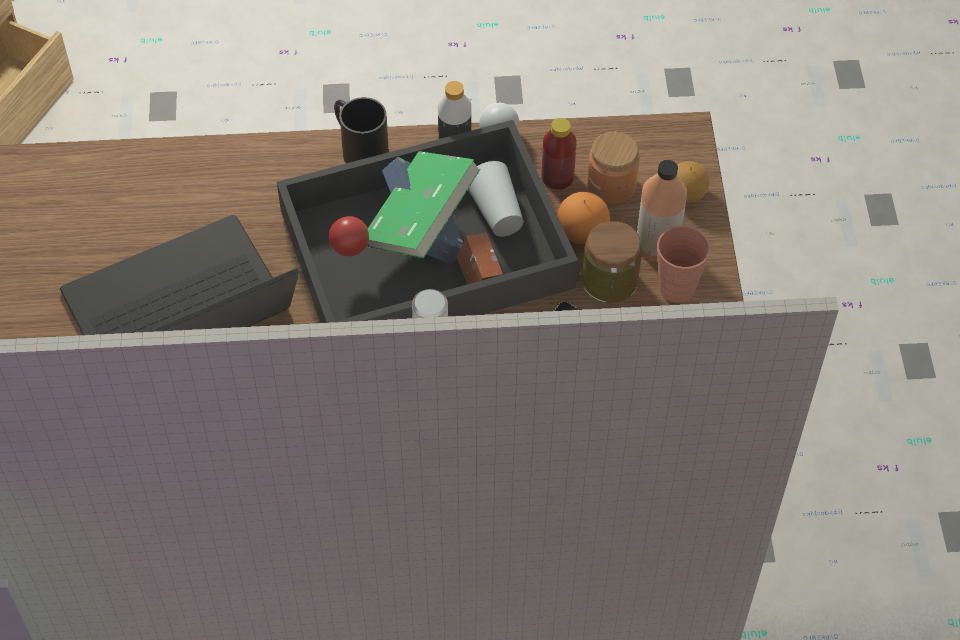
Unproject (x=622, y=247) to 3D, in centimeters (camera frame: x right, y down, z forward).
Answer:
(21.8, -11.1, 276.1)

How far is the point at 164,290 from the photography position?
2.827m

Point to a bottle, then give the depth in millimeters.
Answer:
(558,155), 2886 millimeters

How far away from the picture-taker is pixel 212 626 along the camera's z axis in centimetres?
290.2

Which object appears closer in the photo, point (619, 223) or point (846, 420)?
point (619, 223)

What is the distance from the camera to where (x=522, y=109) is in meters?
4.016

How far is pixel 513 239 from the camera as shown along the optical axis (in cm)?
289.8

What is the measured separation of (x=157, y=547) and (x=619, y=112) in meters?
1.753

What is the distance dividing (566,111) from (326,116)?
534mm

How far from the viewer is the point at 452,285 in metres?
2.847

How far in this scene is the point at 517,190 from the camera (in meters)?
2.954

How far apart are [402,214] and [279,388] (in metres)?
0.567

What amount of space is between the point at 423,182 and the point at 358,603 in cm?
67.6

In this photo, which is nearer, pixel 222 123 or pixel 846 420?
pixel 846 420

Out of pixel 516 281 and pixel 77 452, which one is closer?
pixel 77 452

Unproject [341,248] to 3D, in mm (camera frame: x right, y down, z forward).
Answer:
(-214, -110, 2779)

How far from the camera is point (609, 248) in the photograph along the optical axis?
2760 millimetres

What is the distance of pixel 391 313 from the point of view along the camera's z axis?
2.732 m
